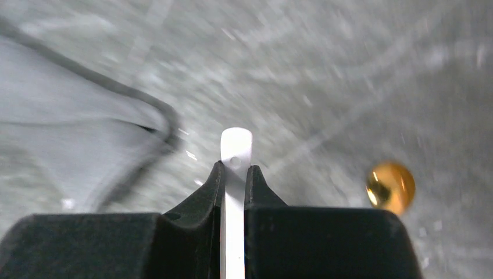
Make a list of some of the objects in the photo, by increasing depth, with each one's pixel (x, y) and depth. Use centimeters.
shiny gold round object: [390, 186]; 22.3 cm
gray cloth: [88, 138]; 23.6 cm

